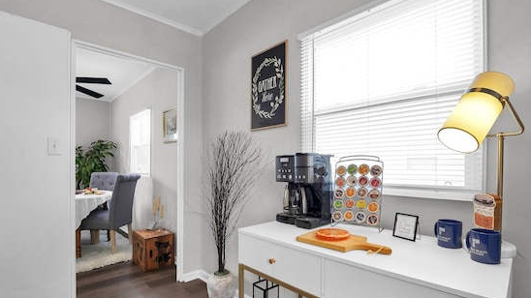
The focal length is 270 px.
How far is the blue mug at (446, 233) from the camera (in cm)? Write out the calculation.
Edges: (448, 218), (448, 248)
Actual size ≈ 12.1 cm
Size in pixels = 248 - 218 = 30 px
Distance from the camera = focal length · actual size / size in pixels = 270 · 12.1 / 30 = 108.9 cm
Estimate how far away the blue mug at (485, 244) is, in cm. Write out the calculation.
Edges: (483, 228), (483, 263)
Actual size ≈ 12.1 cm
Size in pixels = 263 - 228 = 35 px
Distance from the camera = focal length · actual size / size in pixels = 270 · 12.1 / 35 = 93.3 cm
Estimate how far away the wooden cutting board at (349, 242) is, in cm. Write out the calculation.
Edges: (306, 232), (391, 253)
Actual size ≈ 36.9 cm
Size in pixels = √((391 - 306)² + (253 - 232)²) = 88 px
Distance from the camera = focal length · actual size / size in pixels = 270 · 36.9 / 88 = 113.2 cm
